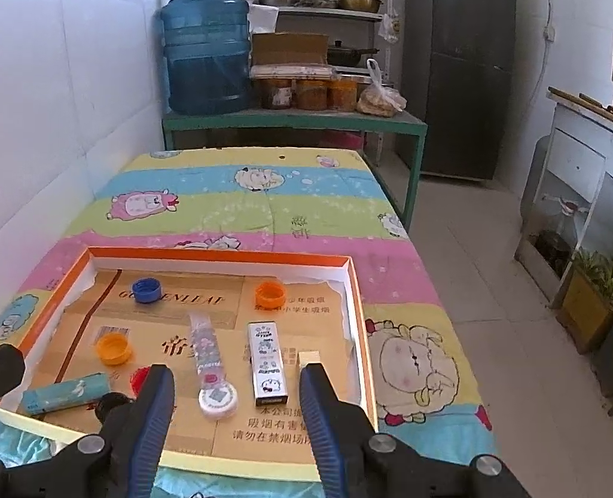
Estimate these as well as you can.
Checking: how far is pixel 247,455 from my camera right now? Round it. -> 23 centimetres.
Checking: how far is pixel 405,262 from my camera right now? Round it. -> 46 centimetres.
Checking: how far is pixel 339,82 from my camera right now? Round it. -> 109 centimetres.
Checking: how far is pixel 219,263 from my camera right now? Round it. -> 39 centimetres.
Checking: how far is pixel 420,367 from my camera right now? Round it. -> 31 centimetres.
